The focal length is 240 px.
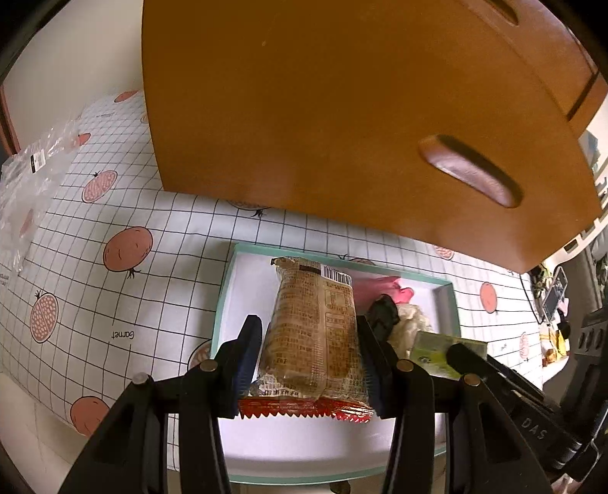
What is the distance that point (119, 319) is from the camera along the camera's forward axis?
18.3 centimetres

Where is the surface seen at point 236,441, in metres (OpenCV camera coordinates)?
(-0.063, 0.177, 0.155)

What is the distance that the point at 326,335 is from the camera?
0.095 m

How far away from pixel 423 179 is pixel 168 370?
0.846ft

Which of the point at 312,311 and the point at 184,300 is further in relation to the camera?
the point at 184,300

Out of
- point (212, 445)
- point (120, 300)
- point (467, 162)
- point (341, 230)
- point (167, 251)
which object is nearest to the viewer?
point (212, 445)

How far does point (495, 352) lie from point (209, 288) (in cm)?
46.3

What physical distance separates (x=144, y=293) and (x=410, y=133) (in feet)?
0.880

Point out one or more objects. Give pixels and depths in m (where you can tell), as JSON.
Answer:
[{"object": "green pack", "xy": [436, 351]}, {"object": "teal-rimmed white tray", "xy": [223, 301], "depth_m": 0.211}, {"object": "brown snack packet", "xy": [311, 301], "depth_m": 0.110}, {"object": "clear plastic bag", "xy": [25, 189]}]

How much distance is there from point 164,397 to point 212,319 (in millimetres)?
165

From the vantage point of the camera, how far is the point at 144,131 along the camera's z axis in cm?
33.6

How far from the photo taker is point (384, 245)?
326mm

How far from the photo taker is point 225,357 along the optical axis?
0.261ft

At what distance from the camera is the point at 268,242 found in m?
0.277

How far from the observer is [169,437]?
138 millimetres

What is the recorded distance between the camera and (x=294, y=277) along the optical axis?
122mm

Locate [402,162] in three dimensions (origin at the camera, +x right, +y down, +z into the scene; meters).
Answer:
(0.051, -0.045, 0.109)

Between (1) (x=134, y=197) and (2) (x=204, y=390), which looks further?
(1) (x=134, y=197)
